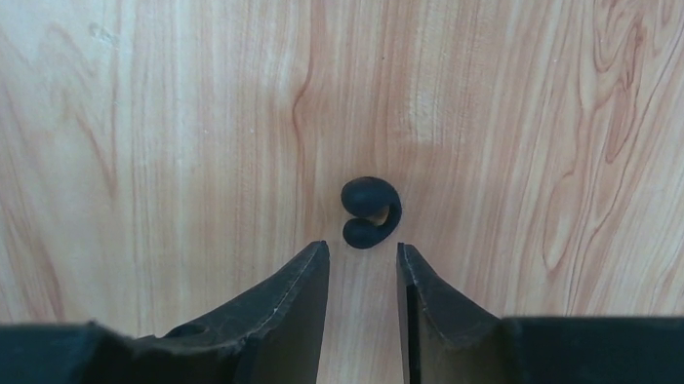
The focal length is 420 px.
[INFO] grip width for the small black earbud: 0.8 in
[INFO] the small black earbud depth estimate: 5.9 in
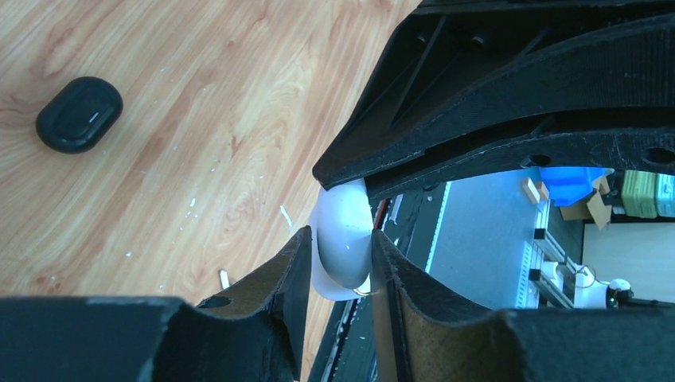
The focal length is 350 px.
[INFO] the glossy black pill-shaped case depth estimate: 10.2 in
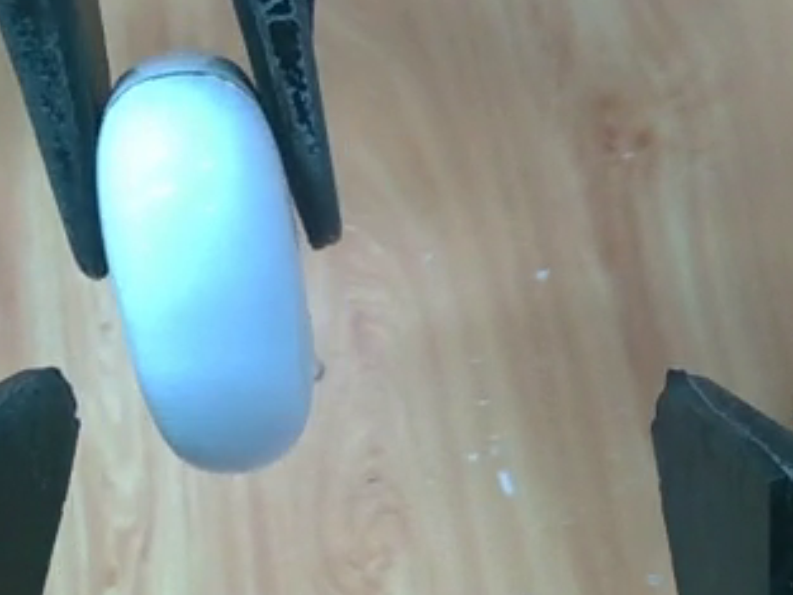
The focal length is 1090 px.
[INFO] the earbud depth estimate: 4.8 in
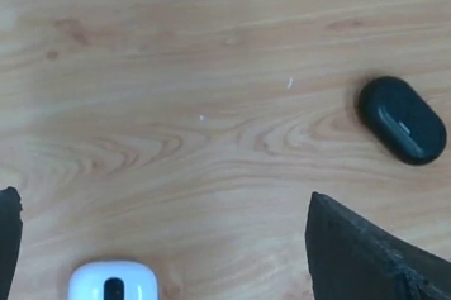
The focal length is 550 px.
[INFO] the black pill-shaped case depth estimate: 13.8 in
